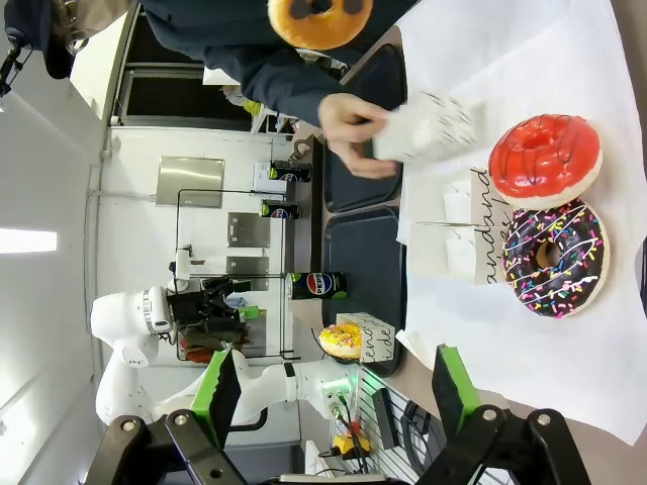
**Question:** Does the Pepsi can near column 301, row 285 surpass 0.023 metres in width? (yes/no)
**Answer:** Yes

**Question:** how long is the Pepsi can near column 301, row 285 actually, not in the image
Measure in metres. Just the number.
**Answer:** 0.118

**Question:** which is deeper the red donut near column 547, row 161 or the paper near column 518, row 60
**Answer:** paper

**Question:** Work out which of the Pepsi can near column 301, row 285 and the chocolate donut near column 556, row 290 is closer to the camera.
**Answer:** chocolate donut

